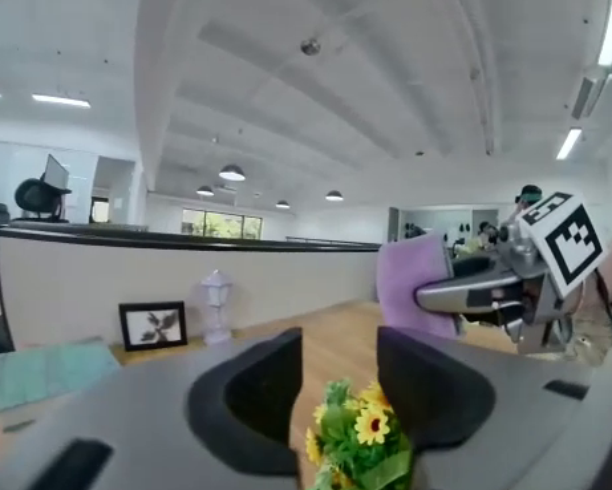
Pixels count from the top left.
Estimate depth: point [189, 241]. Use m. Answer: About 0.50 meters
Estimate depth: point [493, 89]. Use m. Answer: About 1.61 meters
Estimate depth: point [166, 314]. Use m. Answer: About 0.43 meters
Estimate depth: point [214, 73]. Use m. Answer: About 2.58 meters
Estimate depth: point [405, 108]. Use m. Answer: About 2.95 meters
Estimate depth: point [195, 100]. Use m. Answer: About 3.14 meters
